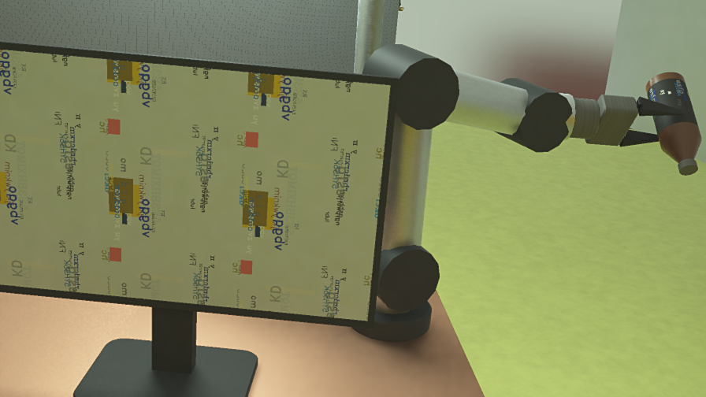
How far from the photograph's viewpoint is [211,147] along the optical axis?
1028 mm

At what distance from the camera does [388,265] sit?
4.100 ft

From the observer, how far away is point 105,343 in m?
1.220

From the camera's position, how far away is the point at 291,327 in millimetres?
1313

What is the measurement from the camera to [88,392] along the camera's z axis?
1.082m

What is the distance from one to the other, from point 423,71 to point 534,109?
289 millimetres

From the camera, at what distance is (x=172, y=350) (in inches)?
44.65

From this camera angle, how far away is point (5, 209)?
3.509 ft

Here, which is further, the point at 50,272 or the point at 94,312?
the point at 94,312

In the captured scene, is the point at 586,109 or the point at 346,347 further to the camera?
the point at 586,109

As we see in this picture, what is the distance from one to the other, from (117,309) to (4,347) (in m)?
0.184

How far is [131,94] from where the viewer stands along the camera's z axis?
3.318ft

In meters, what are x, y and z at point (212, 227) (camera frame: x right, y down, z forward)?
(-0.177, 0.036, 1.062)

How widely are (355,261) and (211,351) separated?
28.4 cm

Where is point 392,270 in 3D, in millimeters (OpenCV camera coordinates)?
(59, 107, 1256)

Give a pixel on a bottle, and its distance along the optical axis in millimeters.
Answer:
(676, 128), 1425 millimeters

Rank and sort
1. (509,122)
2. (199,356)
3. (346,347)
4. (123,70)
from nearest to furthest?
(123,70), (199,356), (346,347), (509,122)

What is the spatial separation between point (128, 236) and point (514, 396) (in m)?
1.942
